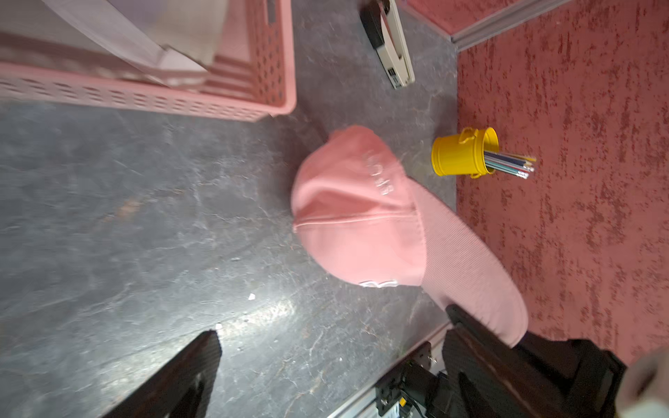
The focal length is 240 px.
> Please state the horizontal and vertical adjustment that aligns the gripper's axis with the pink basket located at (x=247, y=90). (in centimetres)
Move 10.7 centimetres to the left and 7.7 centimetres up.
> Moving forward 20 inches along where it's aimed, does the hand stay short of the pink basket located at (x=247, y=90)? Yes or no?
No.
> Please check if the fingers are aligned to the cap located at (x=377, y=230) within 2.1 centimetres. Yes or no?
No.
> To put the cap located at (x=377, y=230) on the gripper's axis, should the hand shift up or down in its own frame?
To aim directly at the cap located at (x=377, y=230), the end effector must shift, in its own frame, down.
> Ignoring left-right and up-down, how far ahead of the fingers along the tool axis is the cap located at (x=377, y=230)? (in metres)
0.116 metres.
